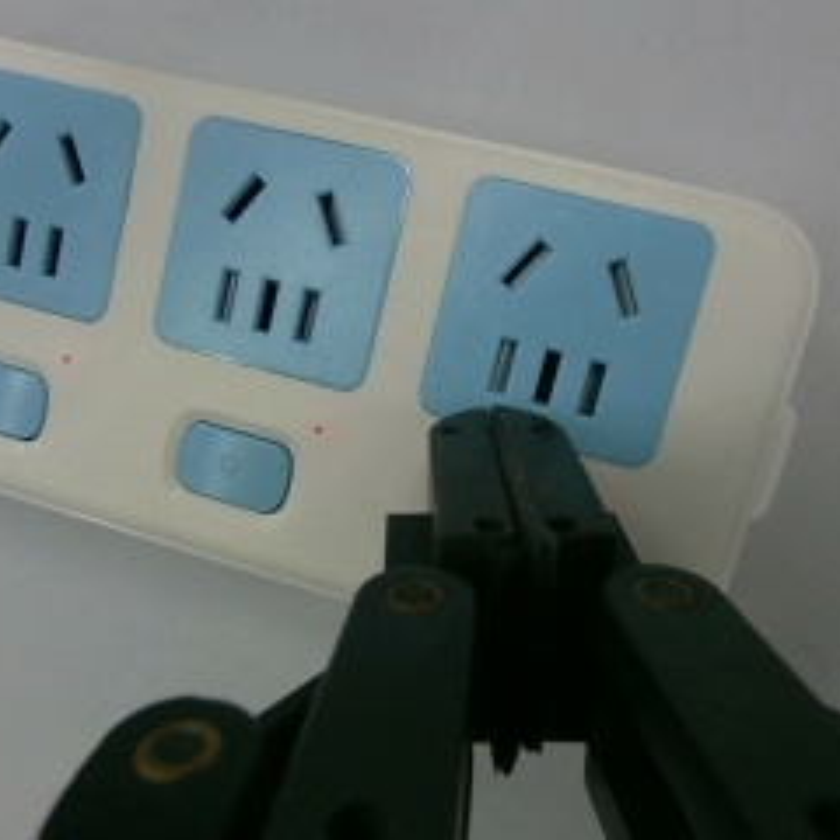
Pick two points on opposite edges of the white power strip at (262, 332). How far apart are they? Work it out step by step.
Physical span ~ 6.9 cm
Edges: (213, 559), (312, 108)
Span in pixels = sqrt((312 - 213)**2 + (559 - 108)**2) = 462 px
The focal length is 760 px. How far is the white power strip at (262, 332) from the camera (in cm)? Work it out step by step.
Depth = focal length * physical span / span in pixels = 760 * 6.9 / 462 = 11.4 cm
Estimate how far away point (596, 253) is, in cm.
10.4
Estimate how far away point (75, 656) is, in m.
0.16
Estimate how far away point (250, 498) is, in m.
0.12
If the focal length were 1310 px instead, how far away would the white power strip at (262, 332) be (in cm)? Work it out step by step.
Depth = focal length * physical span / span in pixels = 1310 * 6.9 / 462 = 19.6 cm
